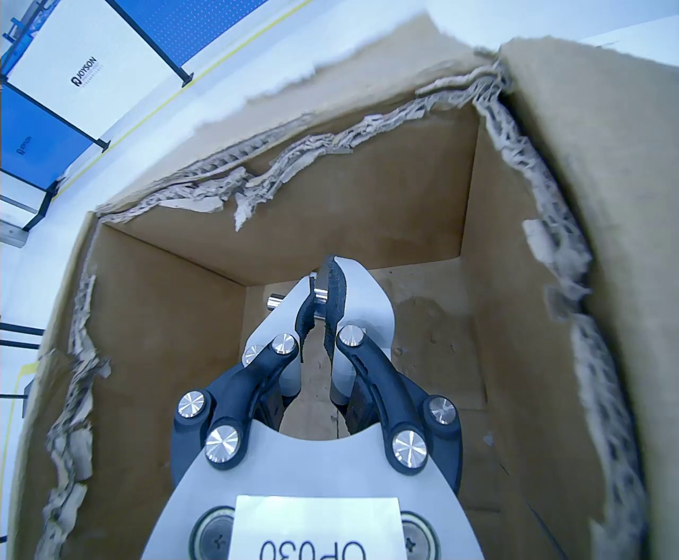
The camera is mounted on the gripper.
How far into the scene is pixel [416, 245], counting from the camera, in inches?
approximately 7.5 inches
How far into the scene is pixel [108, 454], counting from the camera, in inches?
approximately 6.0 inches
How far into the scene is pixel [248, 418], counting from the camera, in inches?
approximately 2.8 inches
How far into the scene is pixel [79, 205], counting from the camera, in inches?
approximately 98.9 inches
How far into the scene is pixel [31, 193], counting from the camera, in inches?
approximately 118.3 inches
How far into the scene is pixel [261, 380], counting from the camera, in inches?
approximately 3.0 inches
